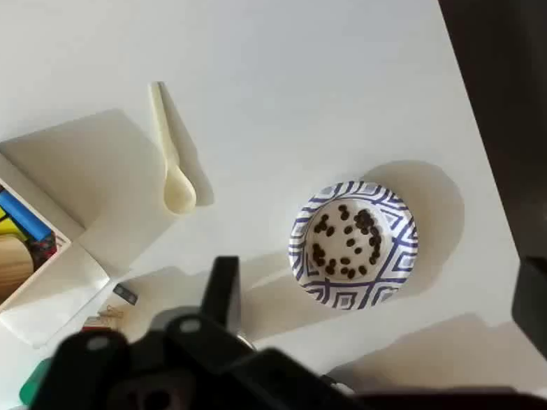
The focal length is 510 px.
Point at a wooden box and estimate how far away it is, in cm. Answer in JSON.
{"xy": [36, 202], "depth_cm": 52.3}
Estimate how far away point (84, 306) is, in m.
0.58
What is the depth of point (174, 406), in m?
0.12
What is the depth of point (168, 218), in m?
0.58
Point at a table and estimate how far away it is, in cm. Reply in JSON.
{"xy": [281, 79], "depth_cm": 57.2}
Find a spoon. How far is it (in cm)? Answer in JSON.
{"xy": [169, 146], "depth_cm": 56.4}
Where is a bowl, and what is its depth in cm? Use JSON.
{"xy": [402, 251], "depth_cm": 60.0}
